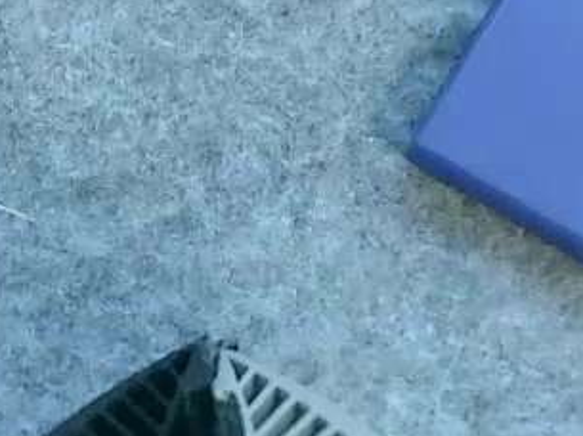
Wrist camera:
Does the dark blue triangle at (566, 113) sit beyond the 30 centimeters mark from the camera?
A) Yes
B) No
B
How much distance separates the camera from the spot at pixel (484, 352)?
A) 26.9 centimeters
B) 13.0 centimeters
B
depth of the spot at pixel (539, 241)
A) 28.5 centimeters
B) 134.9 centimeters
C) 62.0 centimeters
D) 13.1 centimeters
D
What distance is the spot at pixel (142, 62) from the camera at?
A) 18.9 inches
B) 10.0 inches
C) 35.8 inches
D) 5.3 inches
D
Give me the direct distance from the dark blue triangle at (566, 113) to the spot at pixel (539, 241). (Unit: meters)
0.020 meters
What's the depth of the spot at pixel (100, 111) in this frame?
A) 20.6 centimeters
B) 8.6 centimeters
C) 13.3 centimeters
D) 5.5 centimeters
C
